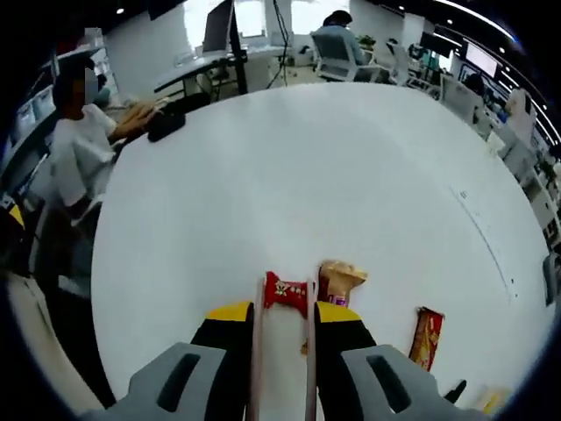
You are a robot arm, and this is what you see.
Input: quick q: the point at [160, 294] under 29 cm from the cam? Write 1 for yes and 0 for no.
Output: 1
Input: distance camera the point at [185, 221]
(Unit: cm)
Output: around 19.6 cm
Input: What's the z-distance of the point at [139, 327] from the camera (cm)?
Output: around 12.4 cm
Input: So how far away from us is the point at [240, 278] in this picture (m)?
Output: around 0.173 m
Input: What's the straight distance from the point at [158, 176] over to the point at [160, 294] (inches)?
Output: around 6.6 in
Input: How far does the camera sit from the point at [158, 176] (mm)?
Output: around 225 mm
